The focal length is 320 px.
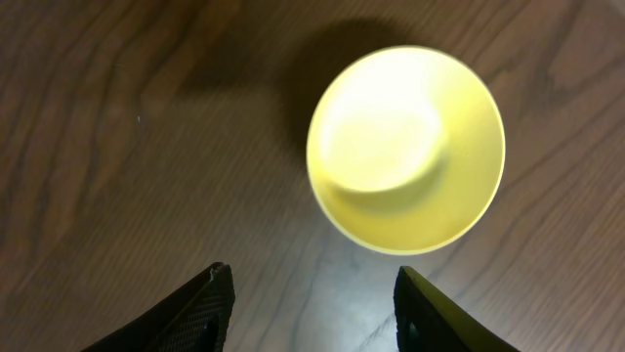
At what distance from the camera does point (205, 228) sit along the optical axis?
21.7cm

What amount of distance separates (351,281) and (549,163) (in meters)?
0.173

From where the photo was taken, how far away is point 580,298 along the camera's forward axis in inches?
9.78

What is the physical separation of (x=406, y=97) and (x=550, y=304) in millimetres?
200

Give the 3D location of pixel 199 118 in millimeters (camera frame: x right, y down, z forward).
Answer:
(-73, -37, 211)

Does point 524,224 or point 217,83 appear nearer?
point 217,83

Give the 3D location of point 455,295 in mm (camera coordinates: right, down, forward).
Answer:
(110, 92, 238)

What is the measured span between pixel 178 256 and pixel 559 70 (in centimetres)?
30.5

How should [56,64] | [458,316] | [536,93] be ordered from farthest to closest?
1. [536,93]
2. [56,64]
3. [458,316]

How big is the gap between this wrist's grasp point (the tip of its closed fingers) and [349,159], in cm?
13.6

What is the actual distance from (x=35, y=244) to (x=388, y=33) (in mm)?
277

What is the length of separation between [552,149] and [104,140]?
31.8cm

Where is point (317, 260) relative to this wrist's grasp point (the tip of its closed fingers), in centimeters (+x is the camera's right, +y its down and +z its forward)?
(0.6, 2.6, 13.2)

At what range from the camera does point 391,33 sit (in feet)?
0.715

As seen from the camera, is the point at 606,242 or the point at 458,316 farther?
the point at 606,242

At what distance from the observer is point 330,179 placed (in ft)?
0.715

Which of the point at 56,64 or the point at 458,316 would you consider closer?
the point at 458,316

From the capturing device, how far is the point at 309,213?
223 millimetres

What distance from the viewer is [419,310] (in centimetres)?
7.4

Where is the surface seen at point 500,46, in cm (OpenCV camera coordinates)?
(13.7, -9.2, 22.5)

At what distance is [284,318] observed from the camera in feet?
0.747

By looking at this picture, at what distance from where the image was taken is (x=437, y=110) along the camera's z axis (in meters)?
0.213

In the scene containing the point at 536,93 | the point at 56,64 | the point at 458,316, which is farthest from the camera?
the point at 536,93

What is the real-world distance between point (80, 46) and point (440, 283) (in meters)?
0.297

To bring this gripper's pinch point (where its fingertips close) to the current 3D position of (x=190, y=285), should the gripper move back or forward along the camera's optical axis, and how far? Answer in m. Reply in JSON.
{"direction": "back", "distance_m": 0.019}

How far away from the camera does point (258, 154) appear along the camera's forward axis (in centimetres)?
21.6

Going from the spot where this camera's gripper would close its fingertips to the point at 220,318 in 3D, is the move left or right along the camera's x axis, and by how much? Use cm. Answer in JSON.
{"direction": "left", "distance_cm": 2.4}
